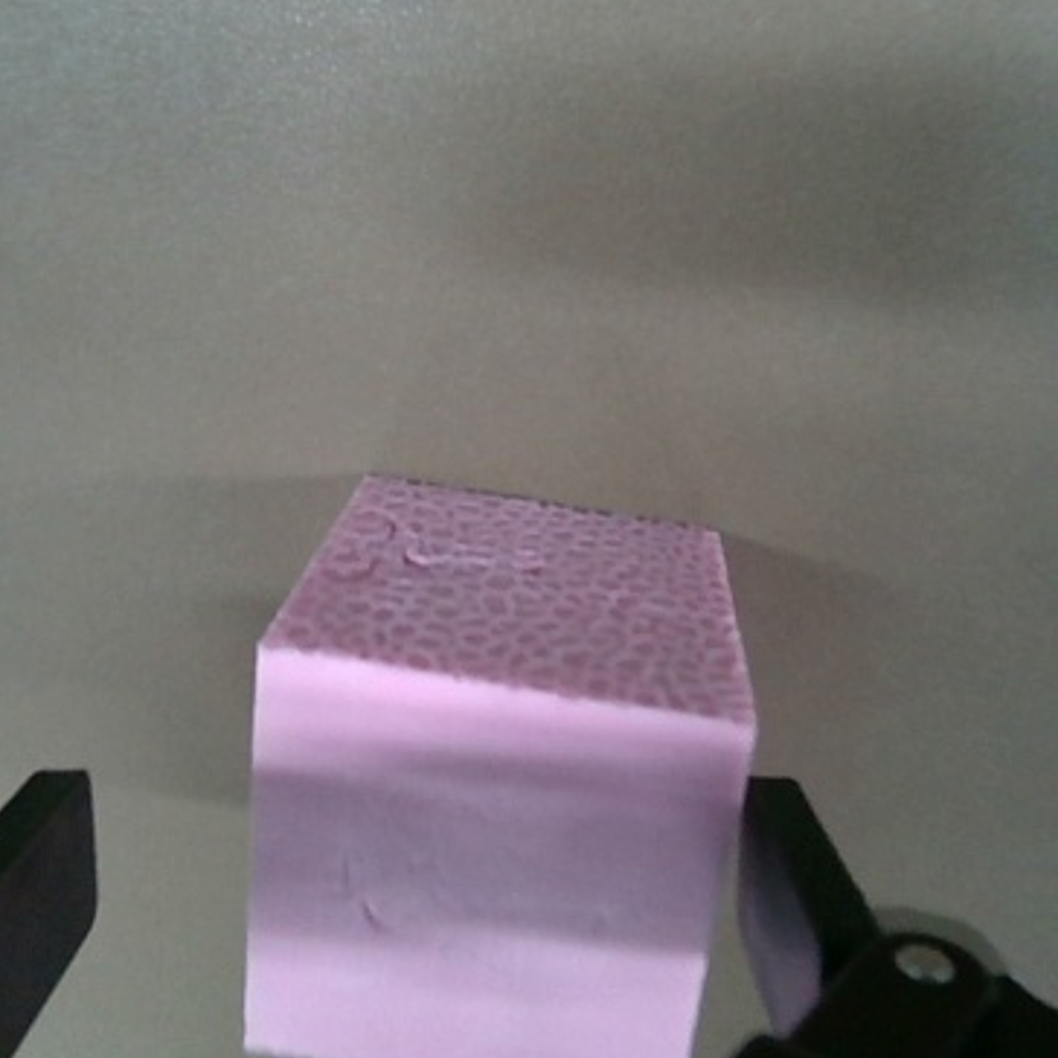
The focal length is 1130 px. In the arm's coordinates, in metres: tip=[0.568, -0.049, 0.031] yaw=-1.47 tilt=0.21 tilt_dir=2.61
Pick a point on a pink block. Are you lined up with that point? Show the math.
Pink block: at (501, 800)
Where the gripper would land: (414, 842)
Gap right in the image ≈ 0.015 m
Gap up in the image ≈ 0.023 m
Image right, in the arm's axes = (cos(yaw), sin(yaw)) = (cos(-1.47), sin(-1.47)) = (0.101, -0.995)
Image up, in the arm's axes = (-sin(yaw), cos(yaw)) = (0.995, 0.101)
Move = gap right × image right + gap up × image up = 0.015 × (0.101, -0.995) + 0.023 × (0.995, 0.101) = (0.024, -0.013) m
New position = tip + move = (0.568, -0.049) + (0.024, -0.013) = (0.592, -0.062) m
Length of the move = √(0.024² + (-0.013)²) = 0.027 m
Lined up (within 0.02 m)? 0.027 ≥ 0.02, so no
